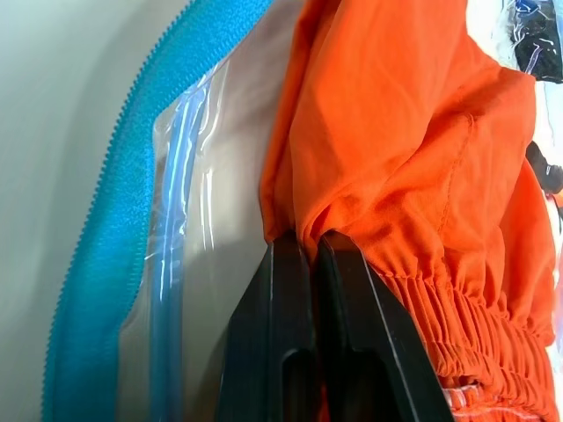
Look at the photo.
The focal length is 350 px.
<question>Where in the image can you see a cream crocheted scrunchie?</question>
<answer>The camera can't see the cream crocheted scrunchie from here.</answer>
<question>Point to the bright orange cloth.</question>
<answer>[413, 168]</answer>
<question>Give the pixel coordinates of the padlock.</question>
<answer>No padlock in view, so I can't say.</answer>
